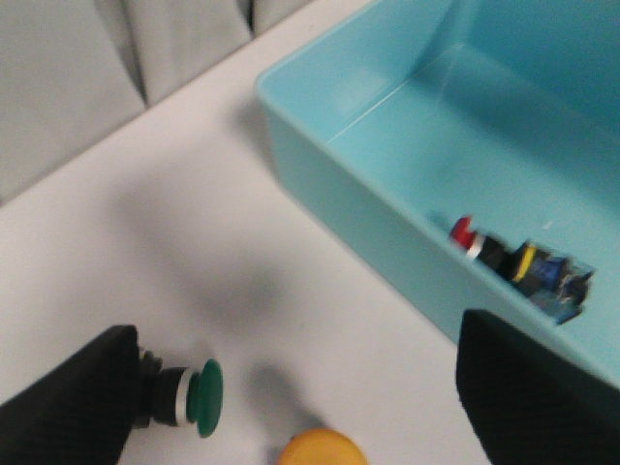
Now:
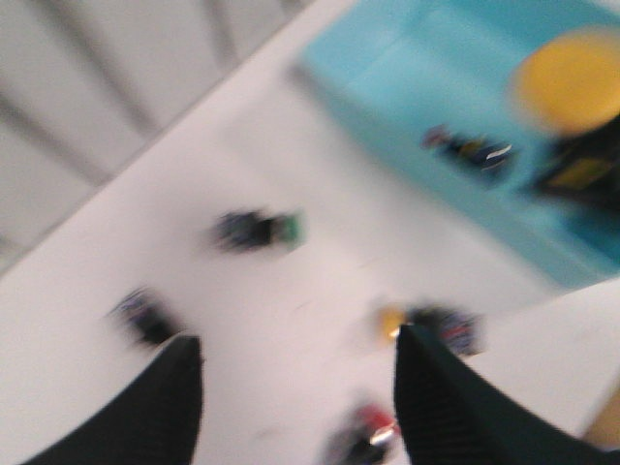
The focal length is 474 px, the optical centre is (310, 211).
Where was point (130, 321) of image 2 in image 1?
out of view
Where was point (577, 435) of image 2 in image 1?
out of view
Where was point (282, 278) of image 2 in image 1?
out of view
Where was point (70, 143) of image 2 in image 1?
out of view
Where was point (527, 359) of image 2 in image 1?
out of view
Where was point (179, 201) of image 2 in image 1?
out of view
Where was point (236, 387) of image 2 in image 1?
out of view
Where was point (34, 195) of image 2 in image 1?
out of view
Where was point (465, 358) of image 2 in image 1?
out of view
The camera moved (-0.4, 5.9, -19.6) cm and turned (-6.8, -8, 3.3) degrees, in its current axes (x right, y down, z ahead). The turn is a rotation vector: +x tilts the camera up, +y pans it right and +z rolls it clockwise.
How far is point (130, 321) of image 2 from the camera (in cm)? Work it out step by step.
In image 1: out of view, so can't triangulate
Depth by eye ≈ 44.6 cm
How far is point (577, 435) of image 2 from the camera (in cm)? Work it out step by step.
In image 1: out of view, so can't triangulate
Depth by eye ≈ 39.3 cm
